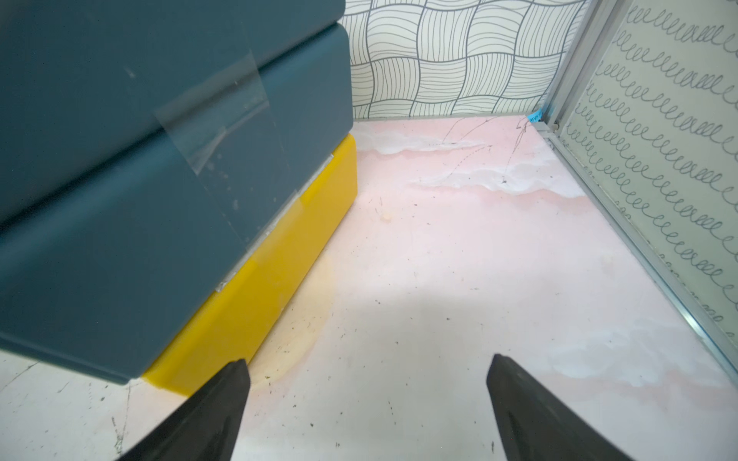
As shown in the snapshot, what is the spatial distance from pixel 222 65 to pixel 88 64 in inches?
1.64

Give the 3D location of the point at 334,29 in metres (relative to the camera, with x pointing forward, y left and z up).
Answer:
(0.156, 0.019, 0.110)

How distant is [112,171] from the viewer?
0.085m

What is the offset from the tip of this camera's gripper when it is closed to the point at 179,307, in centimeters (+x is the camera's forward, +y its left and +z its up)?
(2.8, 9.0, 1.4)

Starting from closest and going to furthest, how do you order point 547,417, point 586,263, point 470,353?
1. point 547,417
2. point 470,353
3. point 586,263

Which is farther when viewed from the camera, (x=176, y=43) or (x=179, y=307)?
(x=179, y=307)

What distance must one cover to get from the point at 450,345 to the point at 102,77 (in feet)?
0.718

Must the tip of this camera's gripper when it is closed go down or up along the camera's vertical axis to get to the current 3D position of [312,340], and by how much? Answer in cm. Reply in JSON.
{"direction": "down", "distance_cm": 3.1}

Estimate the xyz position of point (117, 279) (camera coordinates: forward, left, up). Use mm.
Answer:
(95, 92, -19)

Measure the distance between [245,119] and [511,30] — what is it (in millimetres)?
396

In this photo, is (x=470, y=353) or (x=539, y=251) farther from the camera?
(x=539, y=251)

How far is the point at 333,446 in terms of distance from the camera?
0.516 ft

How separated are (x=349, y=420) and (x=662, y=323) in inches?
9.54

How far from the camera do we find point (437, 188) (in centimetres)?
29.7

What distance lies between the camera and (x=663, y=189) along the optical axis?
0.282m

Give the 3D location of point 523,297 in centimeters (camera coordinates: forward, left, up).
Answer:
(21.2, -13.0, -5.5)

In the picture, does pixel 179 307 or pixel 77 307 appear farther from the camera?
pixel 179 307

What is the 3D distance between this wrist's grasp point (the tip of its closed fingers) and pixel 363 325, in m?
0.109

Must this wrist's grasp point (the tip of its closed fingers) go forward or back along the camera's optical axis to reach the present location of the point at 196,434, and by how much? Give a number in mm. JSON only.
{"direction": "back", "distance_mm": 27}

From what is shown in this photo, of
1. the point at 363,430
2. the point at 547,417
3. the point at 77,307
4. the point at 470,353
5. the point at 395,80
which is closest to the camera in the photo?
the point at 547,417

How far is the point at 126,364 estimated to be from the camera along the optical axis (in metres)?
0.109

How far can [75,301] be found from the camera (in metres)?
0.086

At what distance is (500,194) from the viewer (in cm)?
28.7

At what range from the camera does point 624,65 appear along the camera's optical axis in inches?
12.55

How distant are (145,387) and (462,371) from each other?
223mm

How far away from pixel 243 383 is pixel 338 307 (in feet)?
0.396

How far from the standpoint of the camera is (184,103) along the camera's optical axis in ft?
0.314
